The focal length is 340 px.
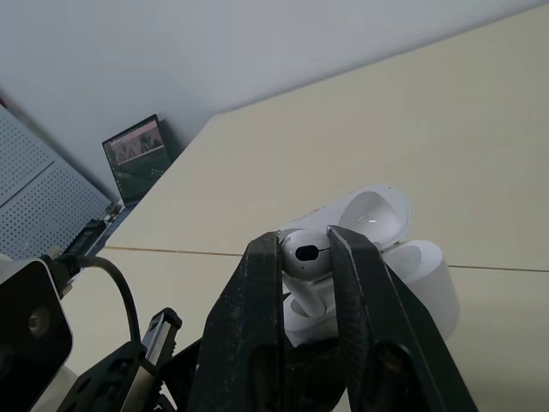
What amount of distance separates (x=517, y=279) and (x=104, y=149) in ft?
3.795

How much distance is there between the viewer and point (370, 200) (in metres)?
0.105

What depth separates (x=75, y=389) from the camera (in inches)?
4.83

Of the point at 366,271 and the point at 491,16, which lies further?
the point at 491,16

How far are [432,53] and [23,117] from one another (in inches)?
52.59

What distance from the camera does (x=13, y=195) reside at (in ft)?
3.693

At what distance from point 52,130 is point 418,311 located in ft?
4.644

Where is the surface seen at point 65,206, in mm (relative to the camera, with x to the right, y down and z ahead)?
(-789, -6, 1249)

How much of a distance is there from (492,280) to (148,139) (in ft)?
3.009

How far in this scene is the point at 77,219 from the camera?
127.6 cm

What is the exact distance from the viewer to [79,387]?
12.2 centimetres

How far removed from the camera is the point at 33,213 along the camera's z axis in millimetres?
1166

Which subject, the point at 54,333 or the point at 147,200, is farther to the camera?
the point at 147,200

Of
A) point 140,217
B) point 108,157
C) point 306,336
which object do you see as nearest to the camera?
point 306,336

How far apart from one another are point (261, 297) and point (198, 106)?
0.839 m

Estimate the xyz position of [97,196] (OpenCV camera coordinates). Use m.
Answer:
(-0.718, -0.048, 1.341)

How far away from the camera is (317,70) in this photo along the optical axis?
650 mm

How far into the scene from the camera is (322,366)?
9.3 centimetres

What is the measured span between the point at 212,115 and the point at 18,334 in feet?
2.591

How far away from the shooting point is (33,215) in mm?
1167

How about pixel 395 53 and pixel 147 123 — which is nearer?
pixel 395 53

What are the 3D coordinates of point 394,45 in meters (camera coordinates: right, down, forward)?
(0.198, -0.273, 0.559)

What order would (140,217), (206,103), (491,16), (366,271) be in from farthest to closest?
(206,103) > (140,217) > (491,16) > (366,271)
